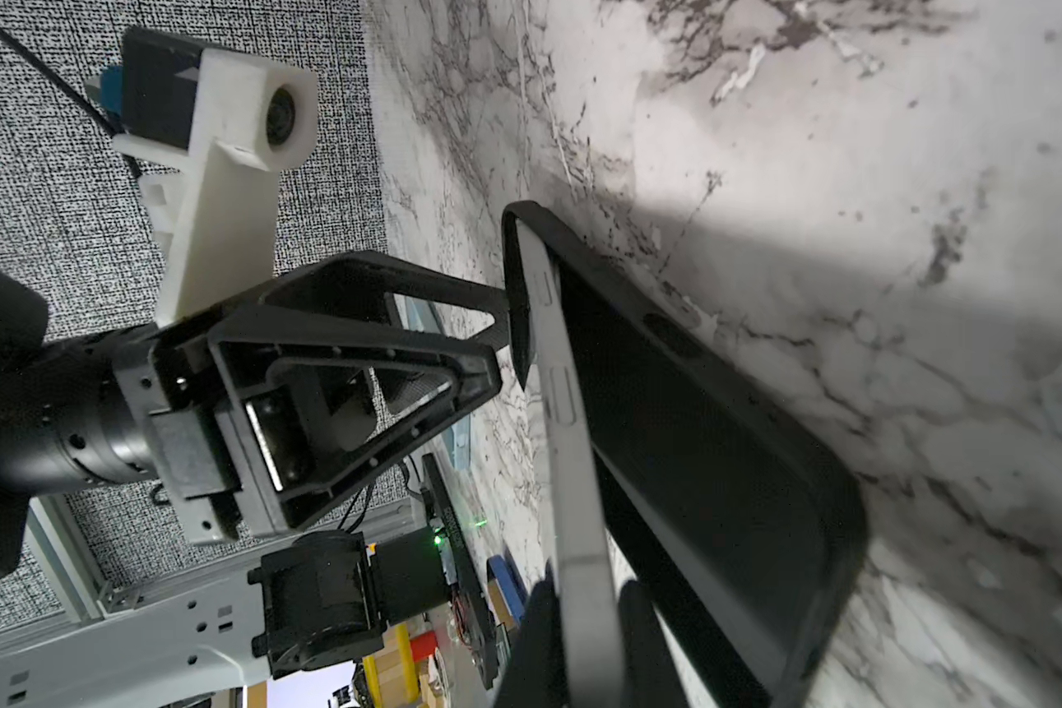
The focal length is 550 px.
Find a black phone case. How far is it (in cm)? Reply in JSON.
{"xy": [732, 503], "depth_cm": 10.7}
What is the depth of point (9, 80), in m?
0.467
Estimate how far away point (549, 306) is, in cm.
13.5
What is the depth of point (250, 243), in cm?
19.6
